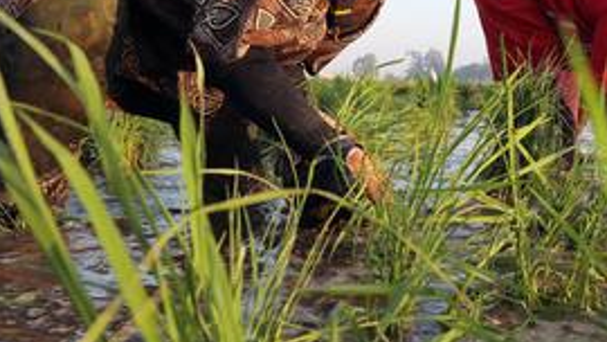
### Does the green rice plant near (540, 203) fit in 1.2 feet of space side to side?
Yes.

